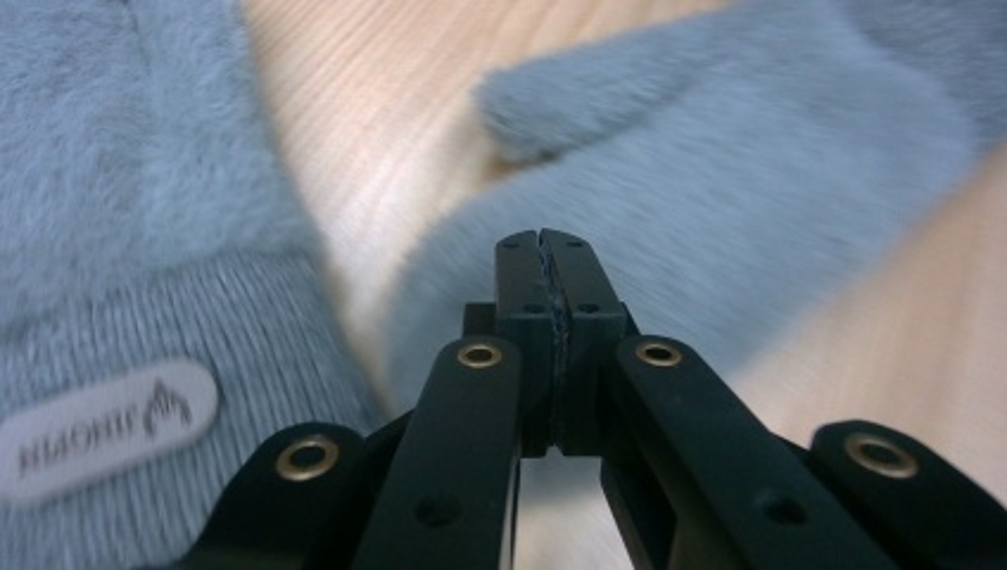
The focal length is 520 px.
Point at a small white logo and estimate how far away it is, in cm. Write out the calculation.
Position in the image: (110, 423)
Endpoints: (88, 387), (119, 469)
Apparent size = sqrt((119 - 88)**2 + (469 - 387)**2) = 88 px
Real size ~ 1.6 cm
Distance = focal length * real size / apparent size = 520 * 1.6 / 88 = 9.5 cm
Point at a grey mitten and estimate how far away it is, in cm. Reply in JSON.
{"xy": [157, 248], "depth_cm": 10.4}
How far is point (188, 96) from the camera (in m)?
0.125
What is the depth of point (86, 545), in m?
0.082
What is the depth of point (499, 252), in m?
0.103
